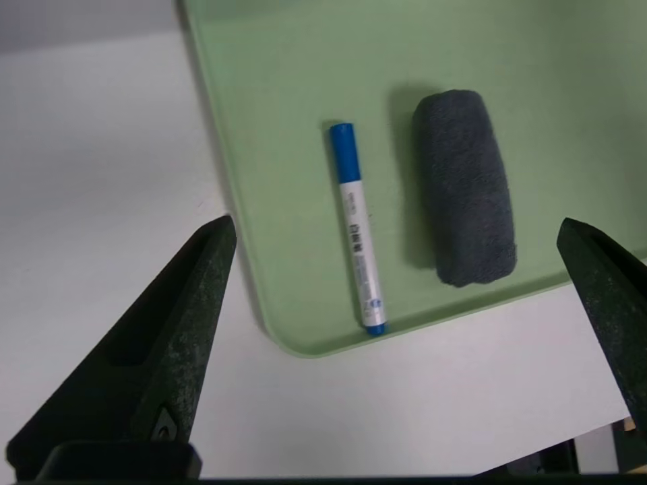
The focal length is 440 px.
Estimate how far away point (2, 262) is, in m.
0.258
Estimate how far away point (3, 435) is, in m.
0.267
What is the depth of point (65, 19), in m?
0.253
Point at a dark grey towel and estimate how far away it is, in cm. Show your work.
Position in the image: (465, 187)
Endpoints: (448, 90), (480, 282)
Size in the image = sqrt((480 - 448)^2 + (282 - 90)^2) = 195 px
True size: about 12.2 cm
Distance from the camera = focal length * true size / size in the image = 440 * 12.2 / 195 = 27.5 cm
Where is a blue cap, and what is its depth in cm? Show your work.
Position in the image: (342, 139)
Endpoints: (340, 123), (351, 181)
Size in the image = sqrt((351 - 340)^2 + (181 - 123)^2) = 59 px
True size: about 3.8 cm
Distance from the camera = focal length * true size / size in the image = 440 * 3.8 / 59 = 28.3 cm
